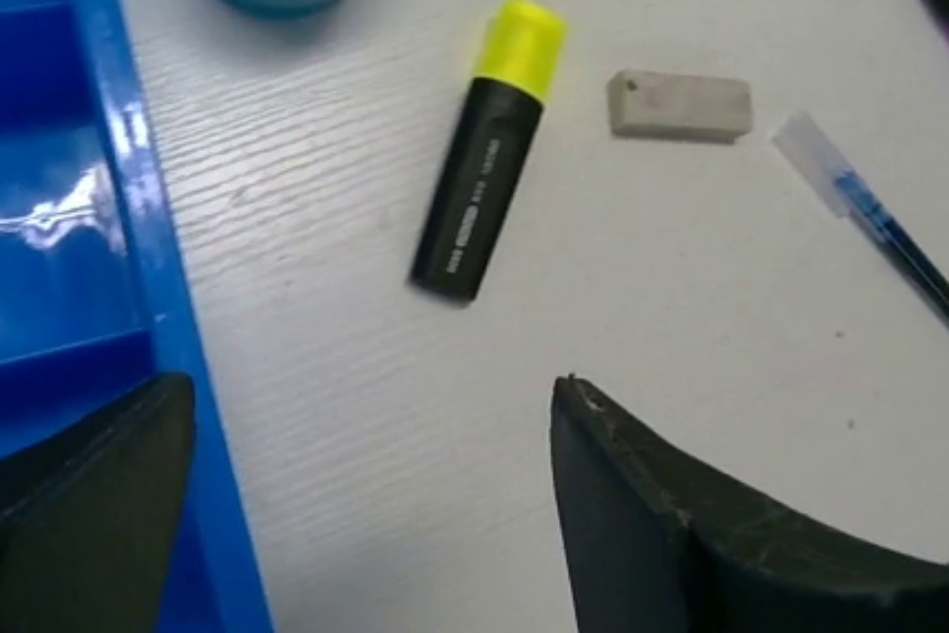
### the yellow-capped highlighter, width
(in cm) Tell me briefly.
2.4 cm

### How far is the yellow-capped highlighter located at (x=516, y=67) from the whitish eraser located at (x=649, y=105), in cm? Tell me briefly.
5.5 cm or so.

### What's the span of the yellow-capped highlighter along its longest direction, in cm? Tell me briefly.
close to 10.6 cm

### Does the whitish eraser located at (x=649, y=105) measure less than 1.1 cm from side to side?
nope

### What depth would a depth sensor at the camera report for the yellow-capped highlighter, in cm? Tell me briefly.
Somewhere near 29.4 cm.

